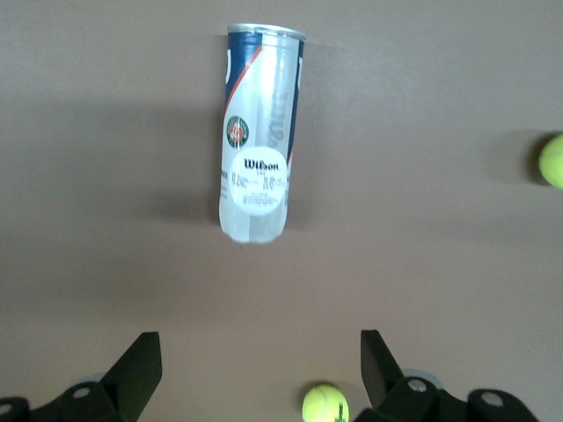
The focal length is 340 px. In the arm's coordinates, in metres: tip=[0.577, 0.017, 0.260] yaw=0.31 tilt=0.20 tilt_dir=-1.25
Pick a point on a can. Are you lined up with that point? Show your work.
Can: at (265, 53)
Spot straight below the gripper: (270, 210)
Offset right in the picture: about -0.002 m
Offset up in the picture: about 0.149 m
Picture right, in the arm's axes = (cos(yaw), sin(yaw)) = (cos(0.31), sin(0.31)) = (0.952, 0.305)
Picture up, in the arm's axes = (-sin(yaw), cos(yaw)) = (-0.305, 0.952)
Move = offset right * picture right + offset up * picture up = -0.002 * (0.952, 0.305) + 0.149 * (-0.305, 0.952) = (-0.047, 0.141) m
Goal = tip + move = (0.577, 0.017) + (-0.047, 0.141) = (0.530, 0.158) m
Distance to move = sqrt((-0.047)^2 + 0.141^2) = 0.149 m
Lined up (within 0.02 m)? 0.149 >= 0.02, so no
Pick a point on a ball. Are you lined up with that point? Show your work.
Ball: at (325, 404)
Spot straight below the gripper: (270, 210)
Offset right in the picture: about 0.070 m
Offset up in the picture: about -0.296 m
Picture right, in the arm's axes = (cos(yaw), sin(yaw)) = (cos(0.31), sin(0.31)) = (0.952, 0.305)
Picture up, in the arm's axes = (-sin(yaw), cos(yaw)) = (-0.305, 0.952)
Move = offset right * picture right + offset up * picture up = 0.070 * (0.952, 0.305) + (-0.296) * (-0.305, 0.952) = (0.157, -0.260) m
Goal = tip + move = (0.577, 0.017) + (0.157, -0.260) = (0.734, -0.243) m
Distance to move = sqrt(0.157^2 + (-0.260)^2) = 0.304 m
Lined up (within 0.02 m)? 0.304 >= 0.02, so no
